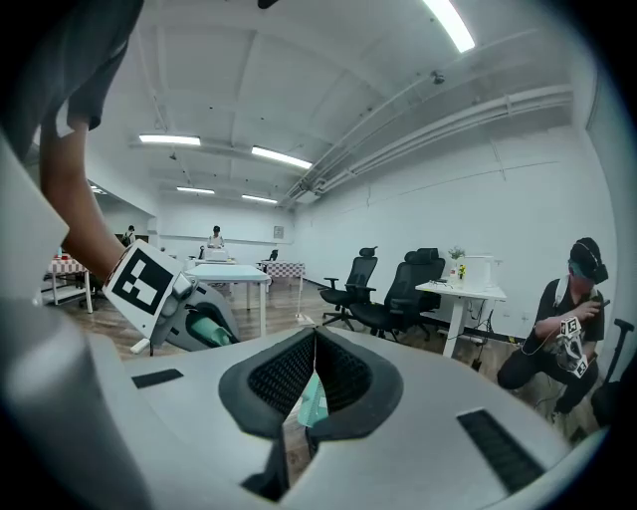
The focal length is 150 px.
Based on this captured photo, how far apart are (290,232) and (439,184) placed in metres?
5.549

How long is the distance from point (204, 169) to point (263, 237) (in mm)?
3267

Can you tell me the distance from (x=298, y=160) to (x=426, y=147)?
2390mm

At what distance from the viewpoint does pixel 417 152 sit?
6.876ft

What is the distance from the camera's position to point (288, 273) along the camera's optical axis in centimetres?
371.9

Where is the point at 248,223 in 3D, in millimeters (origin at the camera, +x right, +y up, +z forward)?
(-2729, 1189, 5657)

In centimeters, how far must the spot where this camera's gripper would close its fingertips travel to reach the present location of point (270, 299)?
325.7

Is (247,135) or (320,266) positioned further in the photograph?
(320,266)

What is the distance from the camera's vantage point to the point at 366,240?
10.365ft

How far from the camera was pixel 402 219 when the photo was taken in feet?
7.997

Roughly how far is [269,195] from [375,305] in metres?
5.173

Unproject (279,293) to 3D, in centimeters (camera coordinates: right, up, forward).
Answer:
(-93.0, -99.9, 361.6)

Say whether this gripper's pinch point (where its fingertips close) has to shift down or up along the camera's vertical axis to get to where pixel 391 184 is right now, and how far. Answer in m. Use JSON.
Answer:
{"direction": "up", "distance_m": 1.399}

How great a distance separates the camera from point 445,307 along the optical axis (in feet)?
5.607

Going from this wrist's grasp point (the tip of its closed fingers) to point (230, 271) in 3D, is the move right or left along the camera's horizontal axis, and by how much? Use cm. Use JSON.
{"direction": "left", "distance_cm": 94.7}

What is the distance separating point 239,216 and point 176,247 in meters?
2.727

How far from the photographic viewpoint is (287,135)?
287.1 centimetres

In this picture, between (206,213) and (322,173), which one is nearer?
(322,173)

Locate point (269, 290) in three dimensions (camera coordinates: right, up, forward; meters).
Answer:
(-1.246, -0.978, 3.802)

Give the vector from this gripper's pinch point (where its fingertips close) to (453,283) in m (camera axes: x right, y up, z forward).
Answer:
(1.133, -0.195, 0.866)

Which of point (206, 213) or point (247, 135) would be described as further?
point (206, 213)

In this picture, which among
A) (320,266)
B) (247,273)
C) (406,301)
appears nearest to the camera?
(406,301)

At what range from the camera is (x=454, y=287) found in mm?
846

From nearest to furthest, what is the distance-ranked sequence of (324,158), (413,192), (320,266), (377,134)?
(413,192), (377,134), (324,158), (320,266)

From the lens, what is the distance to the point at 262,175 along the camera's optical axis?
4321 millimetres

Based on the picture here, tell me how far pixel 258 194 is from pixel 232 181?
102.0 centimetres

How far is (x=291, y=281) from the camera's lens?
5.305 meters
